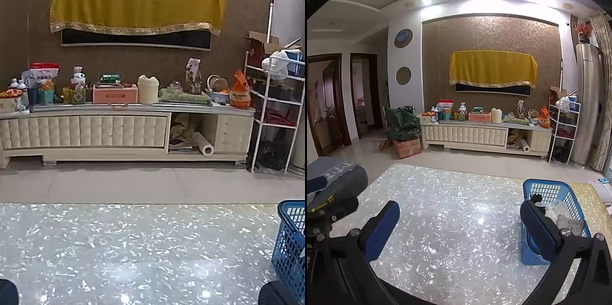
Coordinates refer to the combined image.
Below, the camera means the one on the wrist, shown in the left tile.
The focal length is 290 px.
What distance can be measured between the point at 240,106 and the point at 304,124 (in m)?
0.542

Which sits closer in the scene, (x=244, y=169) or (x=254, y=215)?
(x=254, y=215)

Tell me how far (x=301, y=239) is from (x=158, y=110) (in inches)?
55.94

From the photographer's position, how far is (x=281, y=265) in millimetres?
479

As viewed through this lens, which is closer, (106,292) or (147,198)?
(106,292)

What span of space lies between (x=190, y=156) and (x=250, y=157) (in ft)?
1.486

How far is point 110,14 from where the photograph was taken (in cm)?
174.2

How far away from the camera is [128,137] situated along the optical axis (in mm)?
1814

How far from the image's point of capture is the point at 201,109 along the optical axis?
177.4 cm

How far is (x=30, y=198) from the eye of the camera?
144.8 cm

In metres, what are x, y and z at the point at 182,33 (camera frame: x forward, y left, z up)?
(1.865, -0.211, 0.832)

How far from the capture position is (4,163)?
1752mm

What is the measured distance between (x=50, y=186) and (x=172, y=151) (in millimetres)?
820

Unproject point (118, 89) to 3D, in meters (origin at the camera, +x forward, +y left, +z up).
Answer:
(1.674, 0.197, 0.378)

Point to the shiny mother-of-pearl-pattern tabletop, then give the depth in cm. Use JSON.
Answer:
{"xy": [114, 272], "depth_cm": 48.8}

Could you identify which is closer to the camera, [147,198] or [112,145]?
[147,198]

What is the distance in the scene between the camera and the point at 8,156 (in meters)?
1.751

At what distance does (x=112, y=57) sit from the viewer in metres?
1.903
